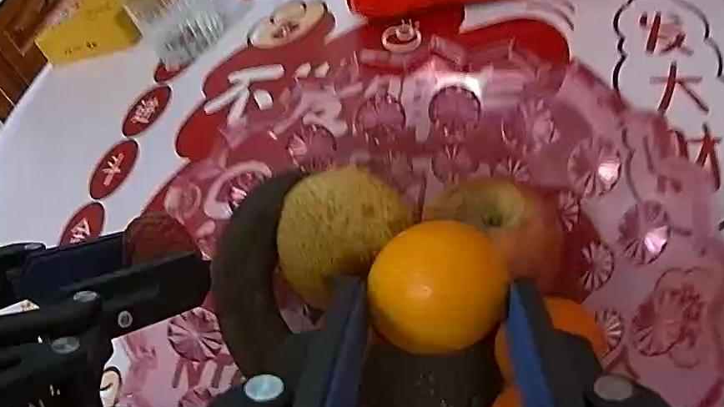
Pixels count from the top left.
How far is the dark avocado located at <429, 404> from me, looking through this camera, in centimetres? 17.5 cm
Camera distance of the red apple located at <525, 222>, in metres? 0.210 m
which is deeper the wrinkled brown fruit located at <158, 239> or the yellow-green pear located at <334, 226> the yellow-green pear
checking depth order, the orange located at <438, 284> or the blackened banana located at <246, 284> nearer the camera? the orange
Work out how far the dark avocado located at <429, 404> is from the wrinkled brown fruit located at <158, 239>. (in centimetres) 11.7 cm
